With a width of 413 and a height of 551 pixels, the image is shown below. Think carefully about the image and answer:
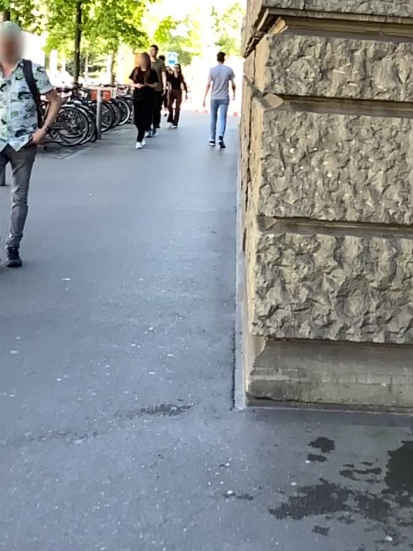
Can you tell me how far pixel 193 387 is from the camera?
4.37 metres

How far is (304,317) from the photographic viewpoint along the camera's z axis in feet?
13.6

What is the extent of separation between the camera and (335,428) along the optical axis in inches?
155

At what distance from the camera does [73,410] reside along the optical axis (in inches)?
159

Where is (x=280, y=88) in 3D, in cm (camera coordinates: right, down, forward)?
(30, -75, 390)

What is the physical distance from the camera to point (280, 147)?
3.95 metres

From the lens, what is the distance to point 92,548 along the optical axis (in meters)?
2.97

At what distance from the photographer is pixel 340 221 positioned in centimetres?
404

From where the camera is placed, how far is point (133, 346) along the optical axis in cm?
490

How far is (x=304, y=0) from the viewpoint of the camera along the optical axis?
381cm

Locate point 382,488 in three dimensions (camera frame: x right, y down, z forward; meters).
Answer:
(0.61, 0.73, 3.43)
